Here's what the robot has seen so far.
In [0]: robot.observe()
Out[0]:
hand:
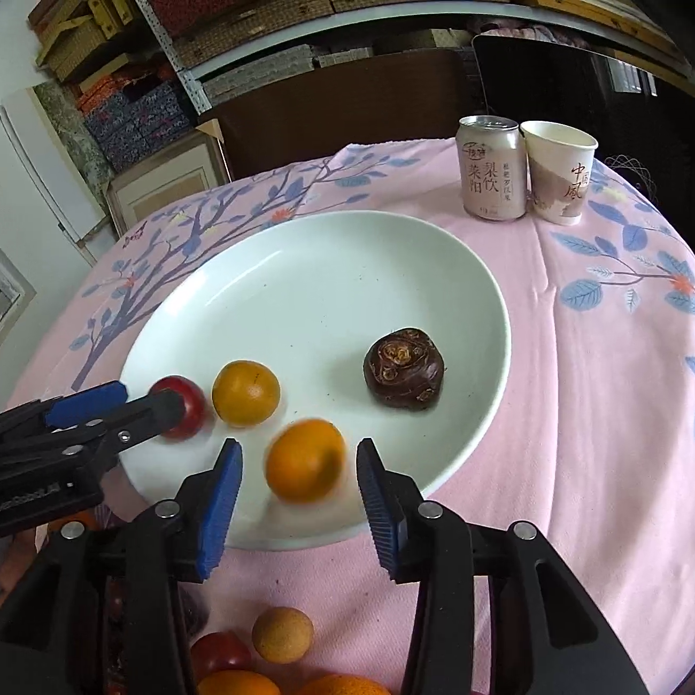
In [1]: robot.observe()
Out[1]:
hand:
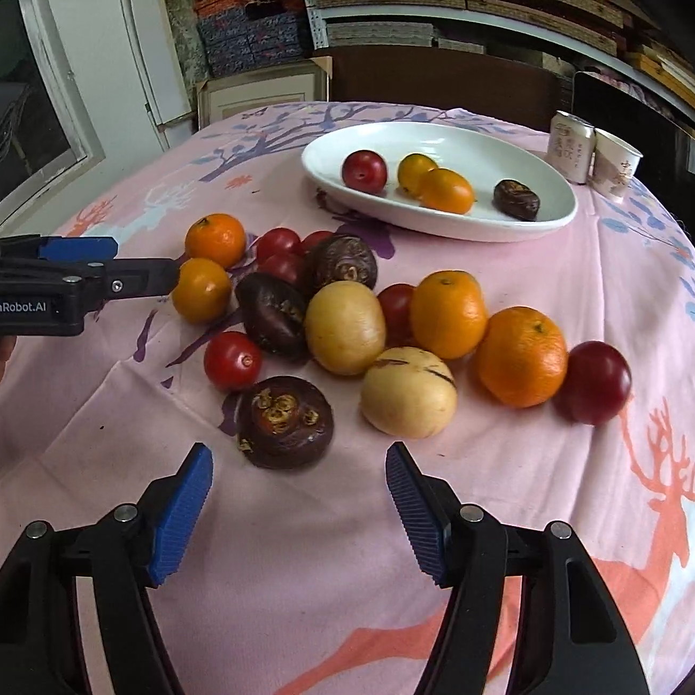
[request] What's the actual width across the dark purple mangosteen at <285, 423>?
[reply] 4 centimetres
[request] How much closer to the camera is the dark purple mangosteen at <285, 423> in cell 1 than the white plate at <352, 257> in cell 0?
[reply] 12 centimetres
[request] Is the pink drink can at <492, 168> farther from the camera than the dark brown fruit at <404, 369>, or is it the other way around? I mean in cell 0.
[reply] the pink drink can
